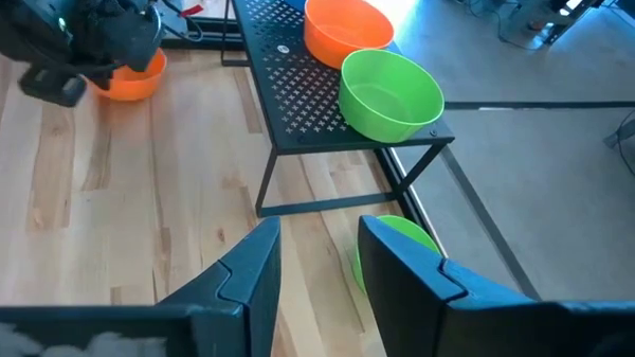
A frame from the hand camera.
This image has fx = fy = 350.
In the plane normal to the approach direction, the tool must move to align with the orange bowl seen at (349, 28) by 6 centimeters to the right and 8 centimeters up.
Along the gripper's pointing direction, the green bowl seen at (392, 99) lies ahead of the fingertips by 33 centimeters.
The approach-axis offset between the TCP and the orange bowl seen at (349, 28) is 41 centimeters.
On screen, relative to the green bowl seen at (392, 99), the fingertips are lower.
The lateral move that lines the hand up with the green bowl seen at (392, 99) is 11 centimeters to the right.
